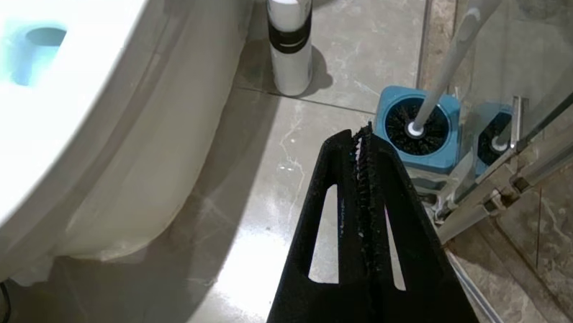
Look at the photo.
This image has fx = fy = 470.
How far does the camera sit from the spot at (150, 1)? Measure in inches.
about 13.9 inches
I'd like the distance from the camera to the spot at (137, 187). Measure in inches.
about 21.9 inches
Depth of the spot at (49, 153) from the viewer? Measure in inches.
about 12.1 inches
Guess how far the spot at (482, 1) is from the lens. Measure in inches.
about 13.6 inches
